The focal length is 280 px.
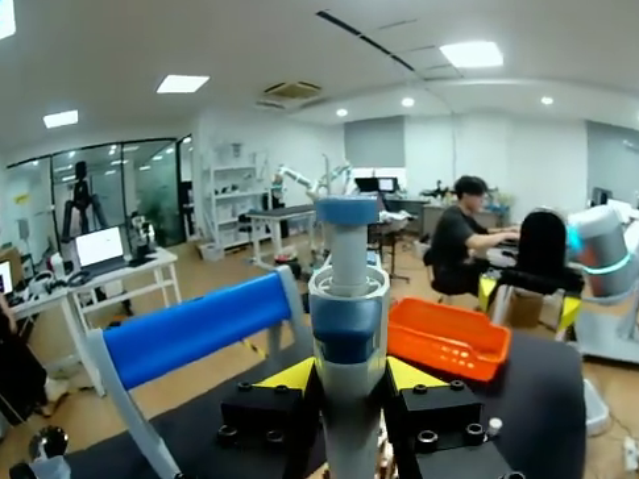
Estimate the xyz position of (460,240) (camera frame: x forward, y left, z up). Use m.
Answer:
(1.711, -0.941, 0.004)

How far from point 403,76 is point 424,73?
0.32m

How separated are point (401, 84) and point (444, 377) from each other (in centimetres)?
406.0

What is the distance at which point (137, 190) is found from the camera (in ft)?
15.47

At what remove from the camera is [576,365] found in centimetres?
40.5

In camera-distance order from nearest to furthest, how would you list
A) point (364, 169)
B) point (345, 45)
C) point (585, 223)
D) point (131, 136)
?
1. point (585, 223)
2. point (345, 45)
3. point (131, 136)
4. point (364, 169)

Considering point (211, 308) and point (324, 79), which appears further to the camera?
point (324, 79)

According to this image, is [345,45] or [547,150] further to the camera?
[547,150]

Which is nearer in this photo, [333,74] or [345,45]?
[345,45]

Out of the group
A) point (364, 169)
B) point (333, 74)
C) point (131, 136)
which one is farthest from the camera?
point (364, 169)

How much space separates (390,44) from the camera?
7.651 ft

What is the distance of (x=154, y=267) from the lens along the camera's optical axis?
1.51m

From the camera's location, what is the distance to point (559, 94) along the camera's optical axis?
2318 mm

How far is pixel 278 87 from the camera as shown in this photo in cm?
371.9

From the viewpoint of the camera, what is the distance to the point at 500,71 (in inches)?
97.82

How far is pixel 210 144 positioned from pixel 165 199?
1.75 metres

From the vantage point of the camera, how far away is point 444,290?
6.243 ft

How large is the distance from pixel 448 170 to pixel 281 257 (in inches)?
145.84

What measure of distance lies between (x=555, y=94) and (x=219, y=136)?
17.468 ft

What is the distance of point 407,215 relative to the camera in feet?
8.74

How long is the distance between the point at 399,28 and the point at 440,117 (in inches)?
127.99

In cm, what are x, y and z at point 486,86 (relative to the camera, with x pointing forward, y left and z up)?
(287.8, -218.3, 214.3)

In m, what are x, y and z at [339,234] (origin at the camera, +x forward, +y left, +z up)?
(0.076, -0.005, 0.001)
